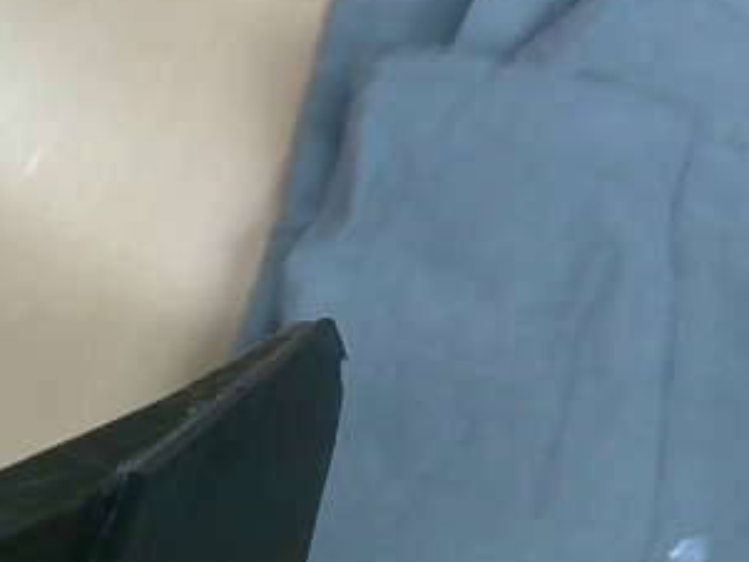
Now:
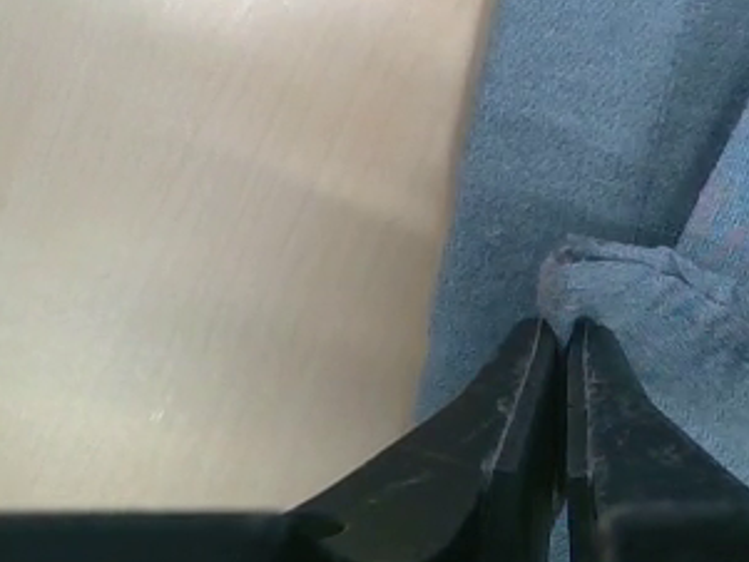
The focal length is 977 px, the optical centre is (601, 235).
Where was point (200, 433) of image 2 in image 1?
[204, 69]
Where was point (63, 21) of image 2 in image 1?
out of view
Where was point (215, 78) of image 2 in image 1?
out of view
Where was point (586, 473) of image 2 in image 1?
on the gripper
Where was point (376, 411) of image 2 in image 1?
[308, 78]
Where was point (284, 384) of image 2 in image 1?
[258, 50]
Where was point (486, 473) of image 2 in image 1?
on the gripper
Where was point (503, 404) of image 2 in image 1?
on the gripper
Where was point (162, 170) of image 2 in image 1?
out of view
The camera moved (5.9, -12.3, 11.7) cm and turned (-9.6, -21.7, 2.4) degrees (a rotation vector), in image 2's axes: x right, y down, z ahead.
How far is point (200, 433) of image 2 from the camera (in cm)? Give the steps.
Match in image 1: (204, 69)
Lens distortion: small
Without the rotation = (204, 69) rotated by (9.6, 21.7, -2.4) degrees = (577, -79)
Parallax in y = -79 - 433 = -512 px
Pixels from centre = -79 - 235 = -314 px
Depth = (focal length × move down - pixels from centre × move ahead) / parallax = (977 × (-12.3) - (-314) × 11.7) / (-512) = (-12017.1 - (-3673.8)) / (-512) = -8343.3 / (-512) = 16.3 cm
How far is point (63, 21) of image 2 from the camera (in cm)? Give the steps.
Match in image 1: out of view, so can't triangulate
Depth ≈ 14.6 cm
